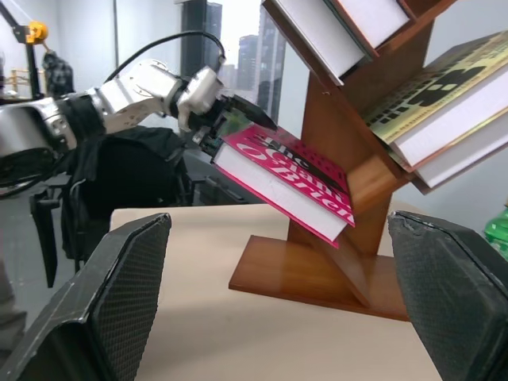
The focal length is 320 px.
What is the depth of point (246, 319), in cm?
37.4
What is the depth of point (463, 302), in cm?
6.5
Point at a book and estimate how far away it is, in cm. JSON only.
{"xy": [271, 163], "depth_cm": 34.8}
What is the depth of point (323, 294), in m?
0.417
